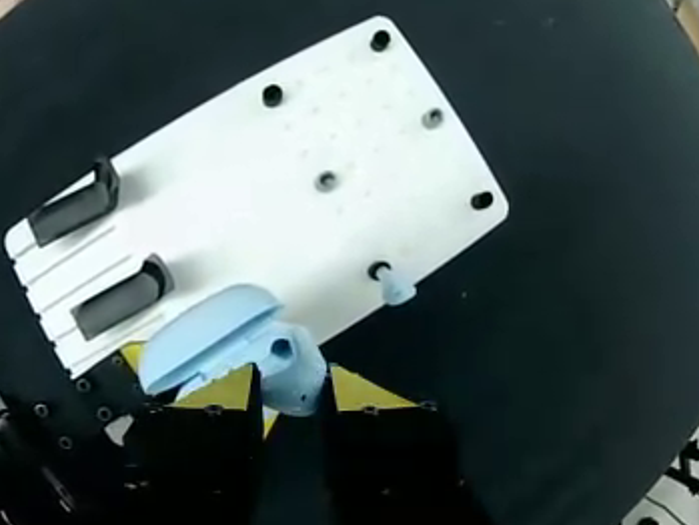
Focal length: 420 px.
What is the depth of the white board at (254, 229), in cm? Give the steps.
Real size ≈ 16.0 cm
Edges: (186, 114), (321, 343)
Size in the image = √((321 − 186)² + (343 − 114)²) = 266 px
Depth = focal length × real size ÷ size in the image = 420 × 16.0 ÷ 266 = 25.3 cm
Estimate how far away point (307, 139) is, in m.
0.250
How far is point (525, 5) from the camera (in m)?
0.282
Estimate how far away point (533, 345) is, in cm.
25.4
